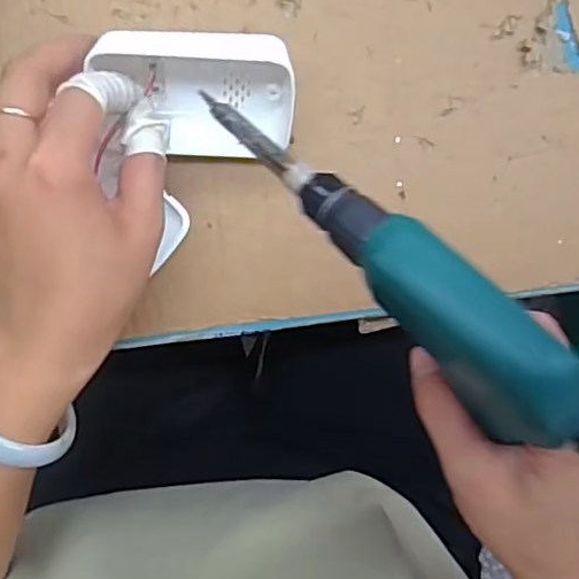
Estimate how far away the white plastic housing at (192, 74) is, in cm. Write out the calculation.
Opposite edges: (85, 70), (294, 75)
Actual size: about 10.2 cm
Apparent size = sqrt((294 - 85)^2 + (75 - 70)^2) = 209 px
Focal length: about 670 px
Depth = focal length * actual size / apparent size = 670 * 10.2 / 209 = 32.7 cm
